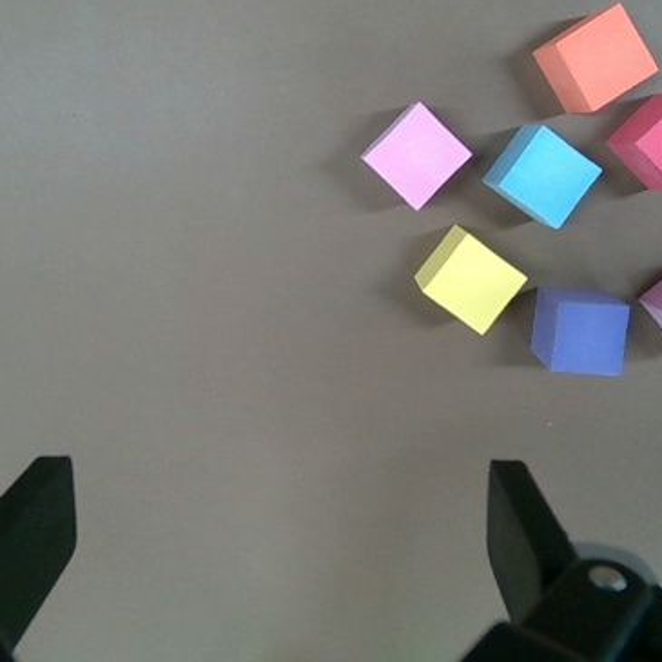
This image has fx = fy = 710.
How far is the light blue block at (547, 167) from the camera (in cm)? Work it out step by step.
Real size: about 6.4 cm
Endpoints: (518, 208), (566, 142)
Size in the image = sqrt((566 - 518)^2 + (208 - 142)^2) = 82 px
Distance = focal length * real size / size in the image = 710 * 6.4 / 82 = 55.4 cm
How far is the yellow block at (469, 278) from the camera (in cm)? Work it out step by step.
Real size: about 5.9 cm
Endpoints: (447, 308), (491, 250)
Size in the image = sqrt((491 - 447)^2 + (308 - 250)^2) = 73 px
Distance = focal length * real size / size in the image = 710 * 5.9 / 73 = 57.4 cm
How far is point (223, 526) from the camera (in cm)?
66.8
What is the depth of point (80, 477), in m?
0.661
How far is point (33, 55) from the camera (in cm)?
60.5
